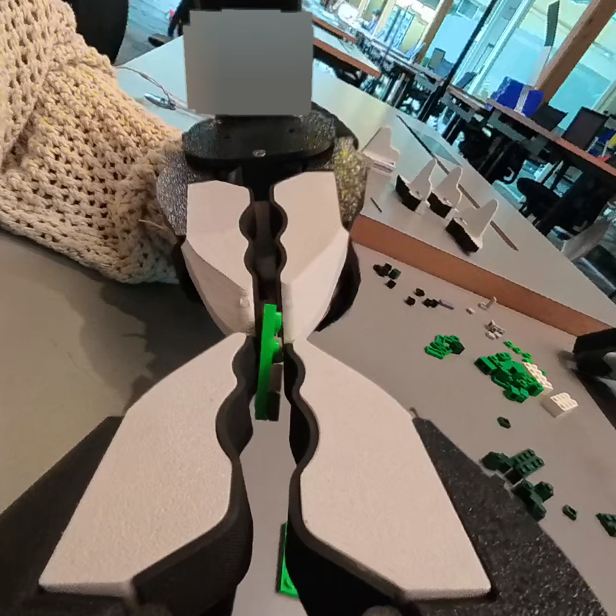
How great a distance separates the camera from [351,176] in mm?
205

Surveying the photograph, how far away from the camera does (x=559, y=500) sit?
30.6 centimetres

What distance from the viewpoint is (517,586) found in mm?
61

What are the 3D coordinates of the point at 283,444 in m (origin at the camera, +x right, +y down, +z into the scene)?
(-0.014, 0.076, 0.233)

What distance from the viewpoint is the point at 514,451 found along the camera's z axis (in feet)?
1.085

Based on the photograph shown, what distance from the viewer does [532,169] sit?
457.9 cm

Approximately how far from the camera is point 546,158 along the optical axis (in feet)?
10.595

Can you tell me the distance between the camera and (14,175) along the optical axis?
277mm

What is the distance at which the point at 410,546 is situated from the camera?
0.065 m

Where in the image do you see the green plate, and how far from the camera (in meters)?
(265, 362), 0.123 meters

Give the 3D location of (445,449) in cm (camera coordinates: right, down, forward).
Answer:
(2.7, 2.9, 8.6)
